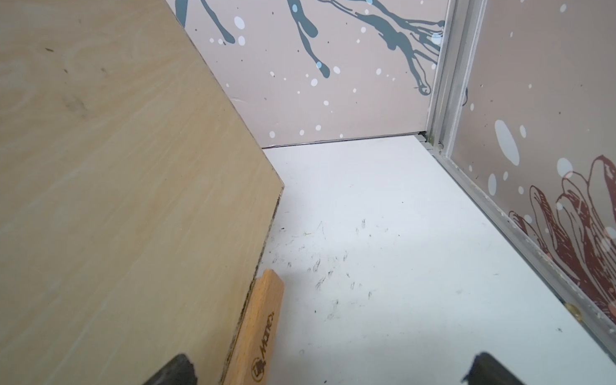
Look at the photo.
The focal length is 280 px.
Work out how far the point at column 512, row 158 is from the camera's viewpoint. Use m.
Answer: I'd estimate 0.341 meters.
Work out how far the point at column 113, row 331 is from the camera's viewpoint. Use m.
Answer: I'd estimate 0.109 meters.
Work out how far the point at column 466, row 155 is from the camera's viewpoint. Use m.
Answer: I'd estimate 0.446 meters.
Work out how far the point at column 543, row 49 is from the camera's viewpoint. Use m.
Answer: I'd estimate 0.280 meters.
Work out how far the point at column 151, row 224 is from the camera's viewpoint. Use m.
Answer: I'd estimate 0.136 meters.
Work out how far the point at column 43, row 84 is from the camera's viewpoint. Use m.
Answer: I'd estimate 0.116 meters.
